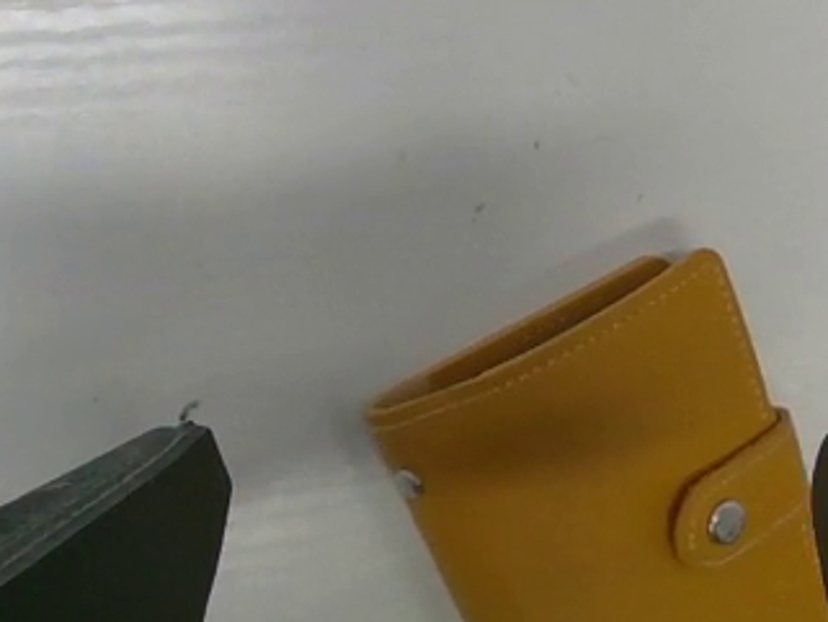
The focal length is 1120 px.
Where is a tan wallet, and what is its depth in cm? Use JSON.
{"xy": [591, 445], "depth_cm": 22.0}
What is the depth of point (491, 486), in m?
0.215
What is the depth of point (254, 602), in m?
0.216
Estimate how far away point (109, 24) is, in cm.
19.0
